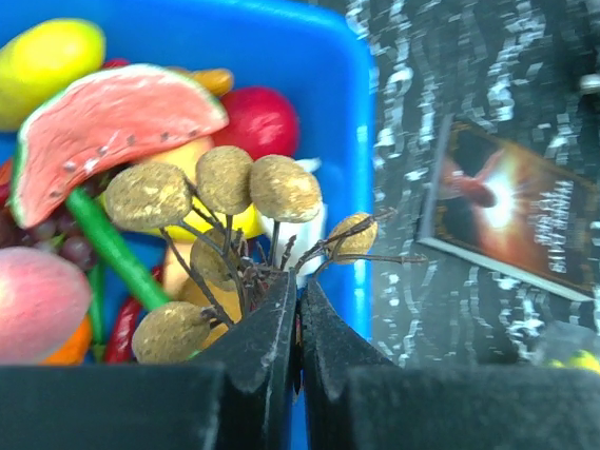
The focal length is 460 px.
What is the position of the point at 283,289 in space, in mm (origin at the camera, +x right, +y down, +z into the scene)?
(-5, 18, 125)

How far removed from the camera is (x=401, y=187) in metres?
0.459

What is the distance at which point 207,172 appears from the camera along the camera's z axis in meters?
0.152

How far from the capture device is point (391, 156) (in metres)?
0.462

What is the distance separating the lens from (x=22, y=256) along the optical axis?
25.8 centimetres

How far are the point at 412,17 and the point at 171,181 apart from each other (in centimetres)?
44.4

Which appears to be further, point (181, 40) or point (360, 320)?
point (181, 40)

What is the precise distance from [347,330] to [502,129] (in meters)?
0.485

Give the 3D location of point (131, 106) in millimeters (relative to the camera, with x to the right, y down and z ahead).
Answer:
(-109, -77, 296)

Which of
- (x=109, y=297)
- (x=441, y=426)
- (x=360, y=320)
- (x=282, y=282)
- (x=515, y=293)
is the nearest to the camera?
(x=441, y=426)

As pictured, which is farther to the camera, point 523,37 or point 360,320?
point 523,37

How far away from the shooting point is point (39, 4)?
29.3cm

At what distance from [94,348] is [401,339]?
0.877ft

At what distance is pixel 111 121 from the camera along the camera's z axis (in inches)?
11.56

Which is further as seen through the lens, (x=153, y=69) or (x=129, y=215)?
(x=153, y=69)

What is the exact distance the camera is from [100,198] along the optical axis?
12.66 inches

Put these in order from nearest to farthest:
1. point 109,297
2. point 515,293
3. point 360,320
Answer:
point 360,320
point 109,297
point 515,293

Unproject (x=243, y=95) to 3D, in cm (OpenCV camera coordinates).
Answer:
(-4.4, -10.1, 35.5)

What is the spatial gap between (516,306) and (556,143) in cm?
20.1

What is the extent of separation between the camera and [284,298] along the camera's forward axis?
11.6 cm

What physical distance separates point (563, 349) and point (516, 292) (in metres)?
0.082

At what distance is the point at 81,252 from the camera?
32.0 centimetres

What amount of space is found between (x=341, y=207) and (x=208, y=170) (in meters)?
0.172
